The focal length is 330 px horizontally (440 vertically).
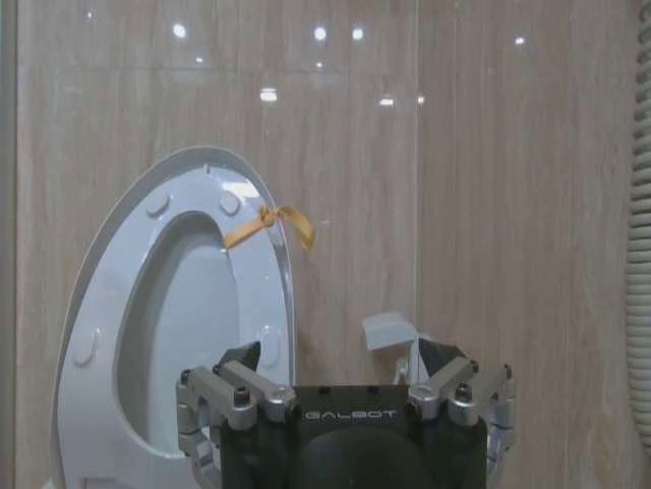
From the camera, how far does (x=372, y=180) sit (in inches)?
34.30

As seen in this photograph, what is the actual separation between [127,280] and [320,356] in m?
0.477

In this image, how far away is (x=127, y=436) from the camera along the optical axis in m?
0.507

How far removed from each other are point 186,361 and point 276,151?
458 millimetres

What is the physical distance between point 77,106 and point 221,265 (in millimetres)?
617

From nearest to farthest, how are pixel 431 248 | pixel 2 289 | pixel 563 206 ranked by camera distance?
pixel 563 206 → pixel 431 248 → pixel 2 289

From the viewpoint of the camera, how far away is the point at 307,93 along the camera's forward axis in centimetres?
86.5

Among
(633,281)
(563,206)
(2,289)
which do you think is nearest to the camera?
(633,281)

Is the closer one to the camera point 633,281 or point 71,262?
point 633,281

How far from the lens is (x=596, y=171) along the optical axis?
0.304 meters

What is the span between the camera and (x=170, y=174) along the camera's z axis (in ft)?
2.067

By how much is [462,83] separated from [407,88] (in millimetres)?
276

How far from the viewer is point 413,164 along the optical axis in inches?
34.26

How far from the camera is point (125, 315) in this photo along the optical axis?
21.55 inches

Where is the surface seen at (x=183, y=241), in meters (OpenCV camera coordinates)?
(-0.267, -0.009, 0.608)

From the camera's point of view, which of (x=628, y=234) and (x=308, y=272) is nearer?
(x=628, y=234)

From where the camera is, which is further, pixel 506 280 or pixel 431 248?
pixel 431 248

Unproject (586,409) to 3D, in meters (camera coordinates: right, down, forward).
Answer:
(0.243, 0.113, 0.306)

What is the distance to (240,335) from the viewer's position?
525mm

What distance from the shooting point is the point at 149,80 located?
865 mm

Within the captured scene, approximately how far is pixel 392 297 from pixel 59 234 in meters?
0.888

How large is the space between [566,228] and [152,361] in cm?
63.4

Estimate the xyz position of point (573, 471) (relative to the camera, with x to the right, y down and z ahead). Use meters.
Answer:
(0.240, 0.164, 0.318)
